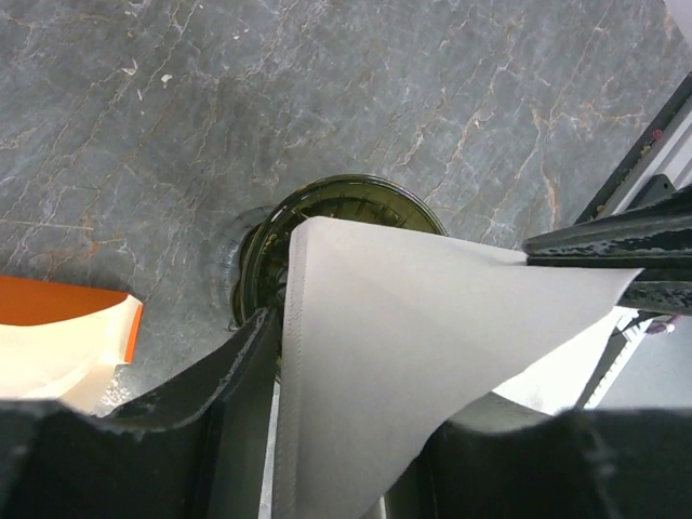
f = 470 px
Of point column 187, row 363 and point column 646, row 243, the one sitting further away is point column 187, row 363.
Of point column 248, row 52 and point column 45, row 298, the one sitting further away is point column 248, row 52.
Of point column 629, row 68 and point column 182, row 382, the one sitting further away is point column 629, row 68.
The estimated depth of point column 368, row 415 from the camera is 9 cm.
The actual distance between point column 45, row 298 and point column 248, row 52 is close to 23 cm.
